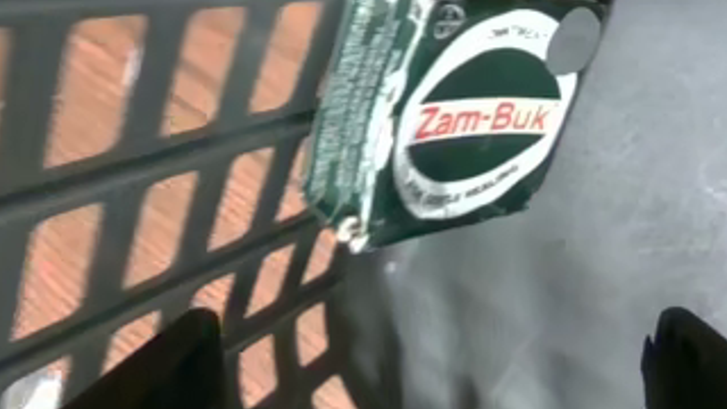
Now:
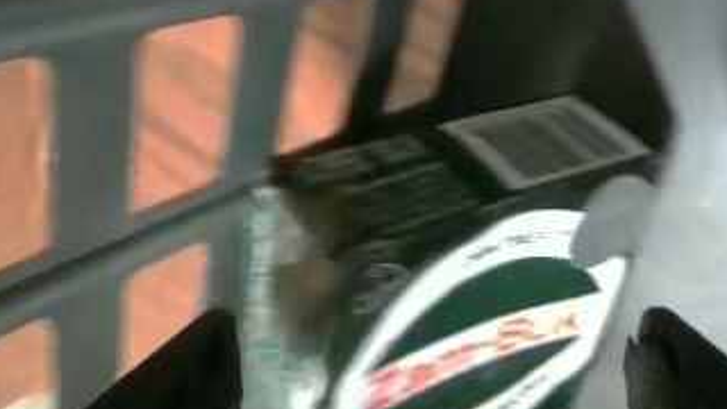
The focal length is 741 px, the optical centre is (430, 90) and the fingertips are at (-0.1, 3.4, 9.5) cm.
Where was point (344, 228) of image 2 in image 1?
out of view
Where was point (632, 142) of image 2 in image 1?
out of view
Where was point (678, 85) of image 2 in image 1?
out of view
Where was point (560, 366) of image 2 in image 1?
[525, 161]
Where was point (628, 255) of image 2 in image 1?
[579, 74]
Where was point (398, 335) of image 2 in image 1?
[445, 77]
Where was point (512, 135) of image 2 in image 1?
out of view
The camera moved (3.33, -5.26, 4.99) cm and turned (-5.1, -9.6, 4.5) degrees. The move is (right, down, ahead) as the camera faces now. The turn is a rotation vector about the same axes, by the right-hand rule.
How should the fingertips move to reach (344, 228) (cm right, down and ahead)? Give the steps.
Same point in image 1: out of view, so can't triangulate
Depth ≈ 9.4 cm
Right of the camera = (x - centre x) · depth / focal length = (344 - 430) · 9.4 / 741 = -1.1 cm
Down from the camera = (y - centre y) · depth / focal length = (228 - 90) · 9.4 / 741 = 1.8 cm
Offset = (right, down, depth) - fingertips = (-1.1, 1.8, 9.4) - (-0.1, 3.4, 9.5) = (-1.0, -1.6, -0.1) cm
Would closing now pinch that exact spot? maybe
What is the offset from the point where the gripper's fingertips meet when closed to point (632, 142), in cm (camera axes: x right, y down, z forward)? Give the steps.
Same point in image 1: out of view, so can't triangulate
Depth ≈ 12.4 cm
Right of the camera = (x - centre x) · depth / focal length = (632 - 430) · 12.4 / 741 = 3.4 cm
Down from the camera = (y - centre y) · depth / focal length = (142 - 90) · 12.4 / 741 = 0.9 cm
Offset = (right, down, depth) - fingertips = (3.4, 0.9, 12.4) - (-0.1, 3.4, 9.5) = (3.5, -2.5, 2.9) cm
Would closing now pinch that exact spot? no
